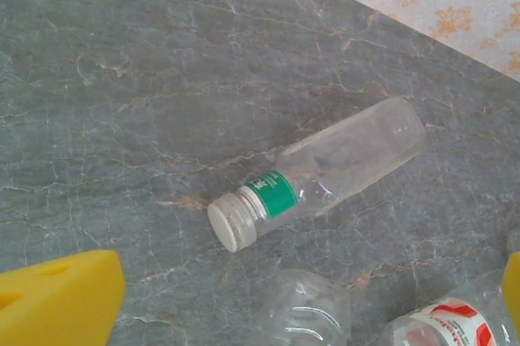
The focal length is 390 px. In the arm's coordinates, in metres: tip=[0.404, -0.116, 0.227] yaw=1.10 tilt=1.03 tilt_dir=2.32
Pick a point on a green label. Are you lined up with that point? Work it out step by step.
Green label: at (274, 190)
Spot straight below the gripper: (160, 308)
Offset right in the image: about 0.061 m
Offset up in the image: about 0.079 m
Image right, in the arm's axes = (cos(yaw), sin(yaw)) = (cos(1.10), sin(1.10)) = (0.454, 0.891)
Image up, in the arm's axes = (-sin(yaw), cos(yaw)) = (-0.891, 0.454)
Move = offset right * image right + offset up * image up = 0.061 * (0.454, 0.891) + 0.079 * (-0.891, 0.454) = (-0.043, 0.090) m
New position = tip + move = (0.404, -0.116) + (-0.043, 0.090) = (0.361, -0.026) m
Distance to move = sqrt((-0.043)^2 + 0.090^2) = 0.100 m
Lined up (within 0.02 m)? 0.100 >= 0.02, so no
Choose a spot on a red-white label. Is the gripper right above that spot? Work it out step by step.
Red-white label: at (462, 326)
Spot straight below the gripper: (160, 308)
Offset right in the image: about 0.215 m
Offset up in the image: about -0.012 m
Image right, in the arm's axes = (cos(yaw), sin(yaw)) = (cos(1.10), sin(1.10)) = (0.454, 0.891)
Image up, in the arm's axes = (-sin(yaw), cos(yaw)) = (-0.891, 0.454)
Move = offset right * image right + offset up * image up = 0.215 * (0.454, 0.891) + (-0.012) * (-0.891, 0.454) = (0.108, 0.186) m
New position = tip + move = (0.404, -0.116) + (0.108, 0.186) = (0.512, 0.070) m
Distance to move = sqrt(0.108^2 + 0.186^2) = 0.215 m
Lined up (within 0.02 m)? 0.215 >= 0.02, so no
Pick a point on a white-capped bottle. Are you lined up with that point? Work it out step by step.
White-capped bottle: at (333, 165)
Spot straight below the gripper: (160, 308)
Offset right in the image: about 0.106 m
Offset up in the image: about 0.103 m
Image right, in the arm's axes = (cos(yaw), sin(yaw)) = (cos(1.10), sin(1.10)) = (0.454, 0.891)
Image up, in the arm's axes = (-sin(yaw), cos(yaw)) = (-0.891, 0.454)
Move = offset right * image right + offset up * image up = 0.106 * (0.454, 0.891) + 0.103 * (-0.891, 0.454) = (-0.044, 0.141) m
New position = tip + move = (0.404, -0.116) + (-0.044, 0.141) = (0.360, 0.025) m
Distance to move = sqrt((-0.044)^2 + 0.141^2) = 0.148 m
Lined up (within 0.02 m)? 0.148 >= 0.02, so no
